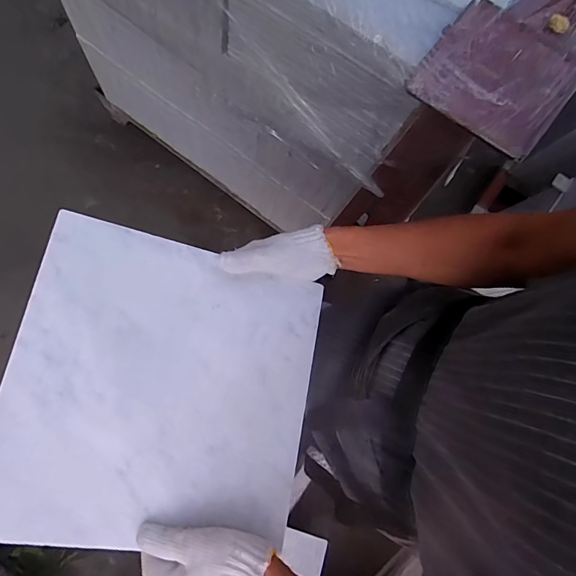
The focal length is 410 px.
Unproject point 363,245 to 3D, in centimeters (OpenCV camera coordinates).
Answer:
(8.1, -4.5, 44.6)

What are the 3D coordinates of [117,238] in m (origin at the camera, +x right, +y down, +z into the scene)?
(-0.181, -0.052, 0.422)

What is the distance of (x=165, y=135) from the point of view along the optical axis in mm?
1244

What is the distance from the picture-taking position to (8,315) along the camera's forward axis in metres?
1.400

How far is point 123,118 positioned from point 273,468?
1.429 metres

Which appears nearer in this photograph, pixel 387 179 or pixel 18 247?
pixel 387 179

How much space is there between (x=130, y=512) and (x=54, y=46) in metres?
1.925

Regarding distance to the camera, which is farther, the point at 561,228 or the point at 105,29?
the point at 105,29

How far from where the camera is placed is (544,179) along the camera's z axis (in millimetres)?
1085

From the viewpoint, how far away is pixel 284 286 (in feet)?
1.593

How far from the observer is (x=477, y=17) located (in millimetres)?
450

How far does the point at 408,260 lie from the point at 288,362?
0.175m

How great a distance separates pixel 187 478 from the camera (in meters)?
0.408

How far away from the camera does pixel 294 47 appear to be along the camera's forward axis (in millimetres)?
561

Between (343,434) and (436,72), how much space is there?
422 mm

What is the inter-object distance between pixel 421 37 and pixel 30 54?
178.5cm

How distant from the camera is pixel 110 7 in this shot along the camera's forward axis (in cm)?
81.7

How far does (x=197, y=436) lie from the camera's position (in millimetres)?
422

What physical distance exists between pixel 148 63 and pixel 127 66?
11.9 centimetres

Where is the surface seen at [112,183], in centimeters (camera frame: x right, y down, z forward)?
(-65.3, -38.9, 148.7)

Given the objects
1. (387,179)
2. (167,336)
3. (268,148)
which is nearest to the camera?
(167,336)

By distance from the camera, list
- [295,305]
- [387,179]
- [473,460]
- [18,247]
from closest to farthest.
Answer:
1. [473,460]
2. [295,305]
3. [387,179]
4. [18,247]
